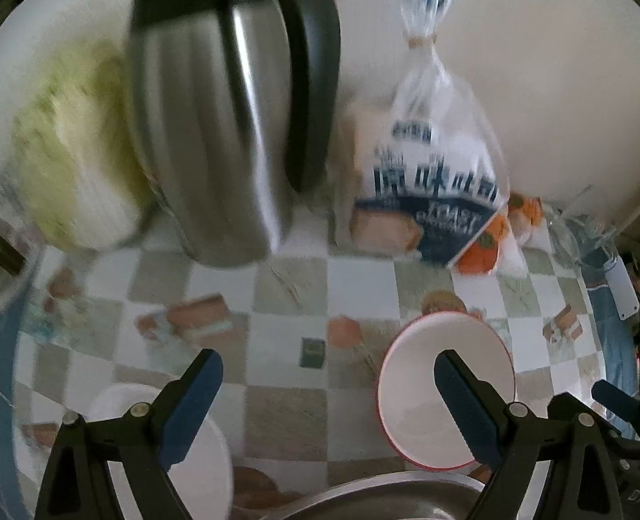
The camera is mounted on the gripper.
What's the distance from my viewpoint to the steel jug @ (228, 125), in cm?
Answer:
14.7
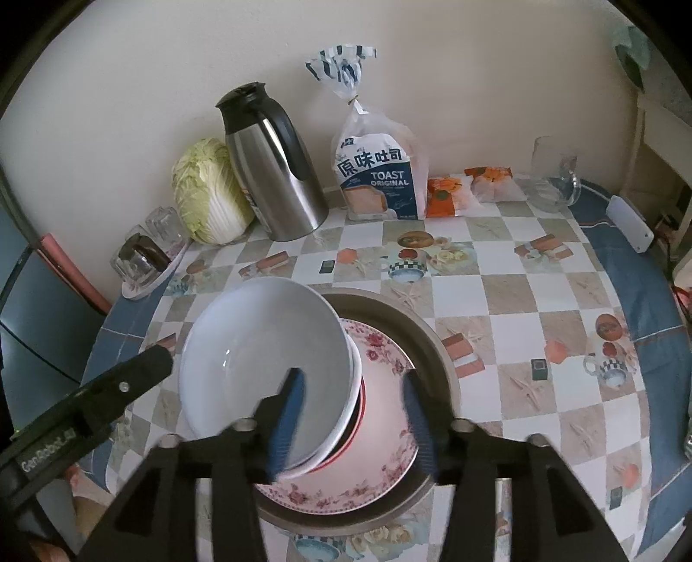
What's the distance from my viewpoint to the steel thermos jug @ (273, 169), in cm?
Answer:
35.5
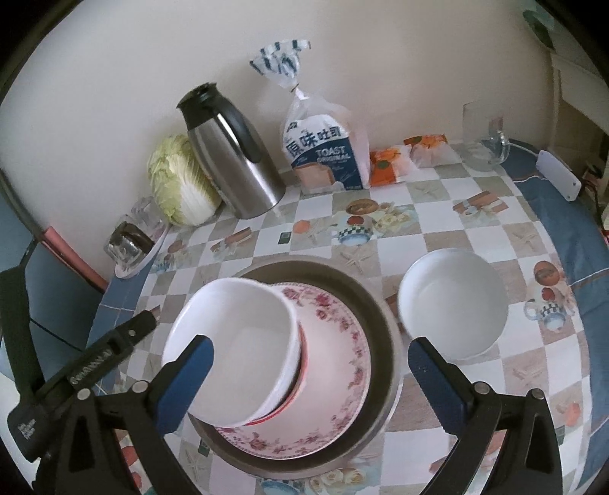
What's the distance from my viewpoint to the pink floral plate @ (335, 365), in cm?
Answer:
21.4
